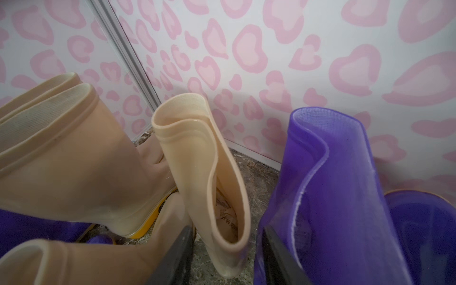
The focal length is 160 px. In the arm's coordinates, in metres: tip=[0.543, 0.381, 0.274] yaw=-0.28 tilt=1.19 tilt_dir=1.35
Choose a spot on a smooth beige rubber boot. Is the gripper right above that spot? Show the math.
Smooth beige rubber boot: pixel (189, 160)
Going straight down, the gripper lands at: (247, 275)
Error right in the image ≈ -0.044 m
Error up in the image ≈ 0.071 m
Image right, in the arm's axes = (cos(yaw), sin(yaw)) = (cos(-0.28), sin(-0.28)) = (0.961, -0.276)
Image up, in the arm's axes = (-sin(yaw), cos(yaw)) = (0.276, 0.961)
Move = error right * image right + error up * image up = -0.044 * (0.961, -0.276) + 0.071 * (0.276, 0.961) = (-0.023, 0.080) m
New position = tip + move = (0.543, 0.381) + (-0.023, 0.080) = (0.520, 0.461) m
Distance to move = sqrt((-0.023)^2 + 0.080^2) = 0.083 m
Lined up (within 0.02 m)? 0.083 >= 0.02, so no
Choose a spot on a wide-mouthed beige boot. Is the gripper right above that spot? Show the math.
Wide-mouthed beige boot: pixel (75, 172)
Going straight down, the gripper lands at: (247, 275)
Error right in the image ≈ -0.194 m
Error up in the image ≈ 0.076 m
Image right, in the arm's axes = (cos(yaw), sin(yaw)) = (cos(-0.28), sin(-0.28)) = (0.961, -0.276)
Image up, in the arm's axes = (-sin(yaw), cos(yaw)) = (0.276, 0.961)
Move = error right * image right + error up * image up = -0.194 * (0.961, -0.276) + 0.076 * (0.276, 0.961) = (-0.165, 0.127) m
New position = tip + move = (0.543, 0.381) + (-0.165, 0.127) = (0.378, 0.508) m
Distance to move = sqrt((-0.165)^2 + 0.127^2) = 0.208 m
Lined up (within 0.02 m)? 0.208 >= 0.02, so no
